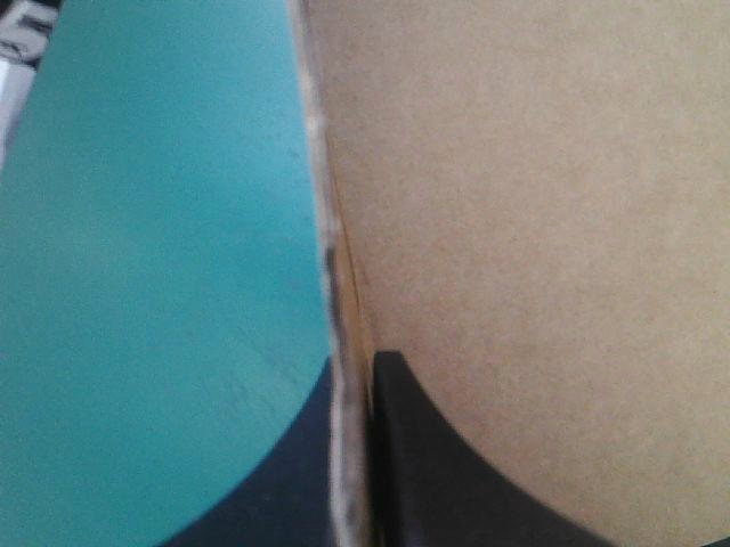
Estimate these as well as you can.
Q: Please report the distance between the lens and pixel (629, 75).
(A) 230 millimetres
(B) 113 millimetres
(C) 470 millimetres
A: (A)
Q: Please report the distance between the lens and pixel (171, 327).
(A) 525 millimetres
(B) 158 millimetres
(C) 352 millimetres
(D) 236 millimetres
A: (C)
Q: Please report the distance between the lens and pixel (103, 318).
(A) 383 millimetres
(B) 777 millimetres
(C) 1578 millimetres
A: (A)
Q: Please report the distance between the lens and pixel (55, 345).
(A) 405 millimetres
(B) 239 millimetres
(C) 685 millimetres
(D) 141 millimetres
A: (A)
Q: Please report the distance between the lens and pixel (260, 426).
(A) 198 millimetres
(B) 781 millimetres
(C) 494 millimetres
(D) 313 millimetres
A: (D)
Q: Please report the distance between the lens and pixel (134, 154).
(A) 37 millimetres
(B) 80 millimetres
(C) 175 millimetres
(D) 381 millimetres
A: (D)
